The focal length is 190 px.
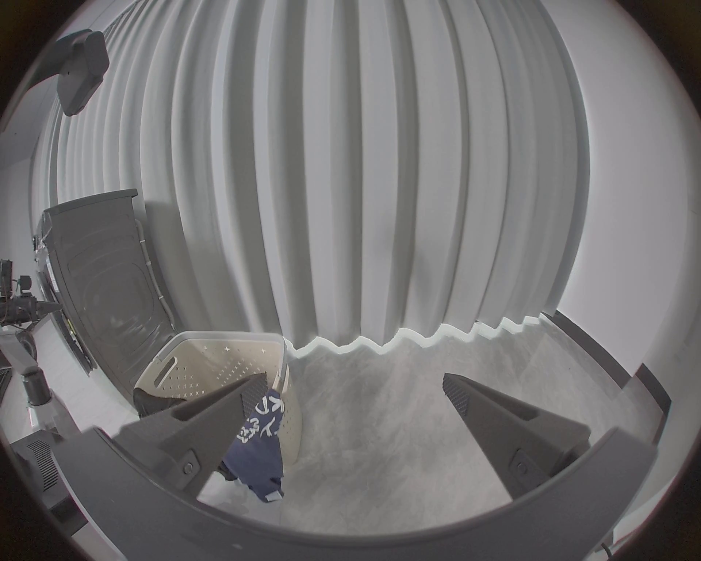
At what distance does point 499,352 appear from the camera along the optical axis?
774mm

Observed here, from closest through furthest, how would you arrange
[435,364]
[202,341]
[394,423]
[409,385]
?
[202,341]
[394,423]
[409,385]
[435,364]

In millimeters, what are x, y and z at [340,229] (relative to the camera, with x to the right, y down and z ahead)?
(-36, -182, 670)

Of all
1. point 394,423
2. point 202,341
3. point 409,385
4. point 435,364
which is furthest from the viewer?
point 435,364

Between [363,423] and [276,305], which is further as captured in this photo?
[276,305]

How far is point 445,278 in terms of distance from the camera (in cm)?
75.5

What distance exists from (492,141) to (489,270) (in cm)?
54.4

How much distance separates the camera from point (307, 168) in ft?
2.036

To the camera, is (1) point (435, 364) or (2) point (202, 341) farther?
(1) point (435, 364)

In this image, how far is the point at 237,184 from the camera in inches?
22.73

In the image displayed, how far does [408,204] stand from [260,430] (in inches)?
30.53

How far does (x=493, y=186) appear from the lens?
60.2cm

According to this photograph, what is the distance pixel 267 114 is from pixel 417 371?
112.9 cm

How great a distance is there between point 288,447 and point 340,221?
2.329ft

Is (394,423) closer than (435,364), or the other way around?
(394,423)

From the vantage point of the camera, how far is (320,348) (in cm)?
90.6

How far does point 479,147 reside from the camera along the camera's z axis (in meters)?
0.565

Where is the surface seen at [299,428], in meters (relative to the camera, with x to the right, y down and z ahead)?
(-0.162, 0.465, 0.492)

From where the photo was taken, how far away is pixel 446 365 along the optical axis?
756 mm

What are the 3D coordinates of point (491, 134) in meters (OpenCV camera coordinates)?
(0.551, -0.571, 0.519)

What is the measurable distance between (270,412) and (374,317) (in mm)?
615

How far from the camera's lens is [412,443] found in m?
0.470

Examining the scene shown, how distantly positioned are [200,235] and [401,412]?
104.1 centimetres
